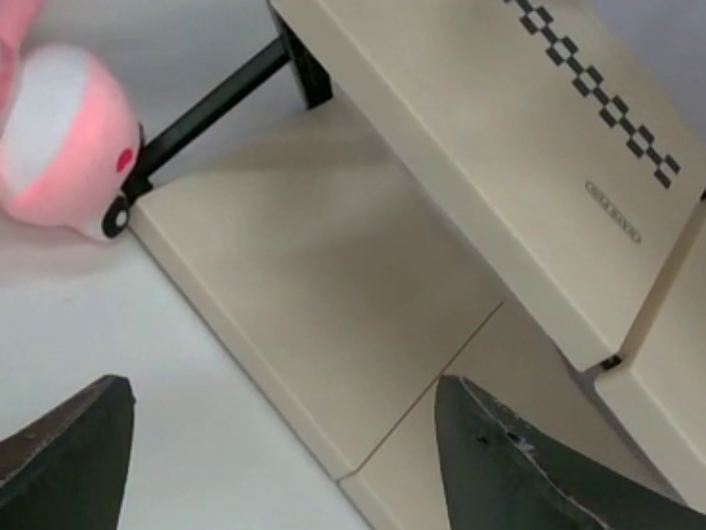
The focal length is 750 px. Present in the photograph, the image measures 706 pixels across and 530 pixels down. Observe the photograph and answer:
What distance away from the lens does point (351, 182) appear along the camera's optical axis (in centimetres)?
61.6

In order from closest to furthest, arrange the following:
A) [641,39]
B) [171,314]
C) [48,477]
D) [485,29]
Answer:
[48,477] < [485,29] < [171,314] < [641,39]

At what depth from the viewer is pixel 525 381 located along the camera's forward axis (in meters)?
0.624

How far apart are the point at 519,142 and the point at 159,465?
27.4cm

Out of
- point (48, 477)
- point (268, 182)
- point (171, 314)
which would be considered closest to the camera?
point (48, 477)

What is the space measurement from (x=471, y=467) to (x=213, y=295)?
1.251 feet

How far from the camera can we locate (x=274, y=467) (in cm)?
48.1

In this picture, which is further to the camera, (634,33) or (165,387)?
(634,33)

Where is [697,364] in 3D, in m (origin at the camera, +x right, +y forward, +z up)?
(0.171, 0.381, -0.050)

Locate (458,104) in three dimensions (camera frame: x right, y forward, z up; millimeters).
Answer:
(50, 368, 77)

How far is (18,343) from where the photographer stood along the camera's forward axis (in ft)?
1.384

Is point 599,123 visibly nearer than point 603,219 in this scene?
No

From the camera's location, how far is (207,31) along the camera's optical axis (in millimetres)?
641

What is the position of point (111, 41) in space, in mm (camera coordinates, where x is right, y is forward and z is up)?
(-187, 573, 173)

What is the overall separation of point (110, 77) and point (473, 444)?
0.391m

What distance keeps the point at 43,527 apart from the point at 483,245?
0.925 ft

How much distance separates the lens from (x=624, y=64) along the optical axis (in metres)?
0.510

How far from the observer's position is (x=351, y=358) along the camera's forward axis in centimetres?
52.7

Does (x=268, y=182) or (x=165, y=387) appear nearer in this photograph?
(x=165, y=387)

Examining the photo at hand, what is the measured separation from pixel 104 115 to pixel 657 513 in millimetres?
403

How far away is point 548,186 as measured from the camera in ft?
1.250

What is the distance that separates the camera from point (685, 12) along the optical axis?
24.24 inches

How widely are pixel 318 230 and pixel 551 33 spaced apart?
0.211m
